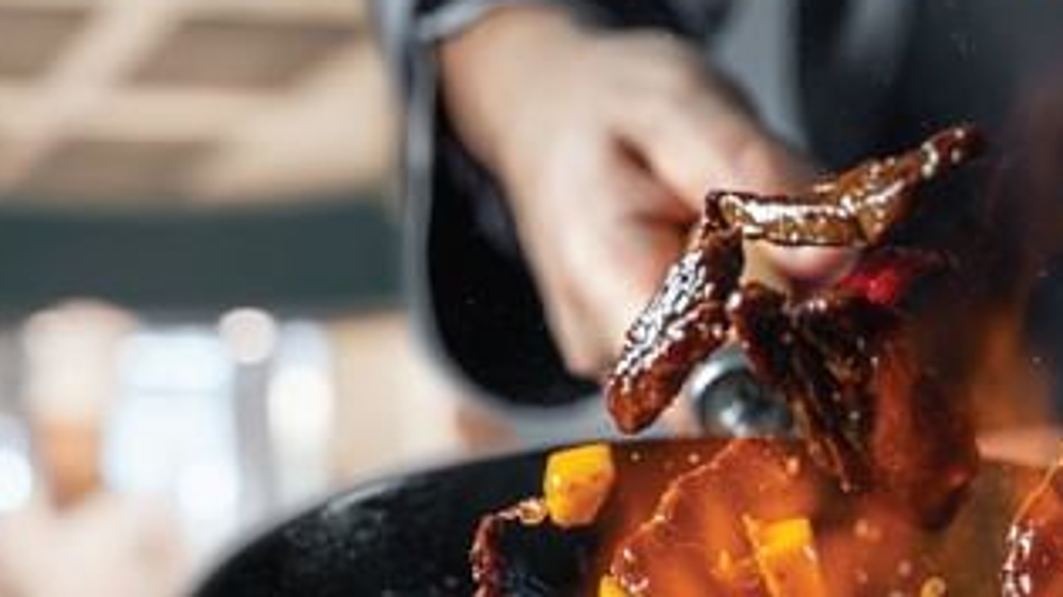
The camera sees point (467, 490) at a depth of 836 mm.
The camera sees the red chili pepper @ (889, 274) at a depth of 766 mm.
The camera sees point (980, 271) at a depth of 835 mm.
The camera sees point (406, 494) at a depth of 833 mm.
The camera sees point (629, 247) at a depth of 882 mm.
